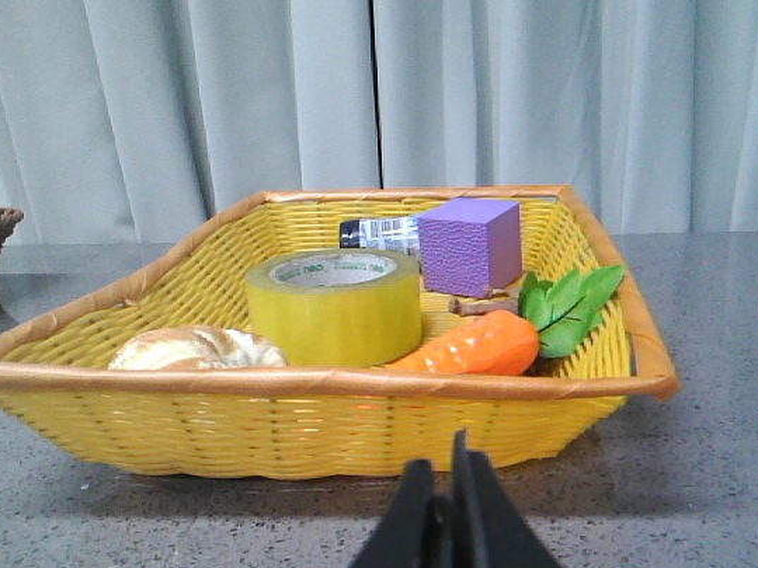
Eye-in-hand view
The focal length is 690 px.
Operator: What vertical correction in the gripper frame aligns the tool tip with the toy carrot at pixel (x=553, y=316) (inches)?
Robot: 2.2 inches down
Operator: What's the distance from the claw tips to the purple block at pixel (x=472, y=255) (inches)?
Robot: Approximately 15.9 inches
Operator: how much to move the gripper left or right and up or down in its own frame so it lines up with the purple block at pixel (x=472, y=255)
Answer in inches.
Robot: 0.9 inches to the right; 2.5 inches down
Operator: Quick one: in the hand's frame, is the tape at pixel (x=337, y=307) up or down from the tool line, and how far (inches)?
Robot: 2.4 inches down
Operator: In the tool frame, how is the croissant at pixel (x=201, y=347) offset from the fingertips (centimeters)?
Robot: 11.3 centimeters to the left; 5.4 centimeters down; 20.0 centimeters forward
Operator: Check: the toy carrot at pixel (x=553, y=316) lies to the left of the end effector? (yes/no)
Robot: No
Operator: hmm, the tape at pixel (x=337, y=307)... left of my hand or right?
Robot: Left
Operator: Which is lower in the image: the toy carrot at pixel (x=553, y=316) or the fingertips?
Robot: The fingertips
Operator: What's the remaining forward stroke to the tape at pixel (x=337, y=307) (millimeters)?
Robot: Approximately 277 millimeters
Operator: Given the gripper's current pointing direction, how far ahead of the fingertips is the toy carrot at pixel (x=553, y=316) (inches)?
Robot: Approximately 9.8 inches
